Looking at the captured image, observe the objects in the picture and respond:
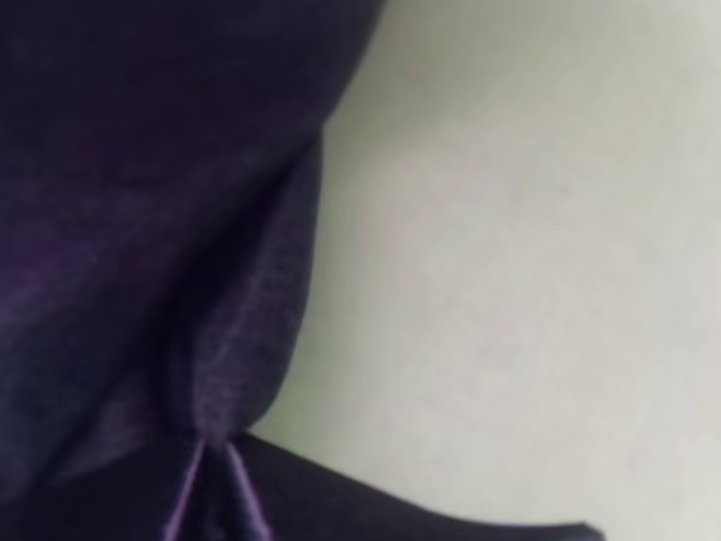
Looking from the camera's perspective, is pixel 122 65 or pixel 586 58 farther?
pixel 586 58

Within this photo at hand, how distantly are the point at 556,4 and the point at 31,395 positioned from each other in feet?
0.648

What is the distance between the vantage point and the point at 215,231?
12.3cm

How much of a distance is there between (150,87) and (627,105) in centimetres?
14.2

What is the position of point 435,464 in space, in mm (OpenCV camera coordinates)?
(18, 41, 115)

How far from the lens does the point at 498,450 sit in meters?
0.118

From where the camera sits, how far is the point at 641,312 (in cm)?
13.5

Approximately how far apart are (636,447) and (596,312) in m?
0.035

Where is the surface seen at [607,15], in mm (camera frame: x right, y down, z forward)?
(95, -90, 172)

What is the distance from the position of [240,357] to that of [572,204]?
0.095m

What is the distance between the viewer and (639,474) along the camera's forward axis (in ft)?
0.397

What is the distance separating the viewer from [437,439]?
0.383ft

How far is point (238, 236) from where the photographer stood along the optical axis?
0.405 feet

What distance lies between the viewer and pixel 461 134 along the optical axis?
0.143 m

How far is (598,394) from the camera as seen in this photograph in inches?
4.95

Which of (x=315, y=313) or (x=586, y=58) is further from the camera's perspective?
(x=586, y=58)

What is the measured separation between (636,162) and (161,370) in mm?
144

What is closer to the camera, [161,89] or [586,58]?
[161,89]

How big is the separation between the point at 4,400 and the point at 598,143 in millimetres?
171

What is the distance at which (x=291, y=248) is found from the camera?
0.123m

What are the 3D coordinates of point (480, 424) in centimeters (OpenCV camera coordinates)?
(2.8, 3.3, 11.9)
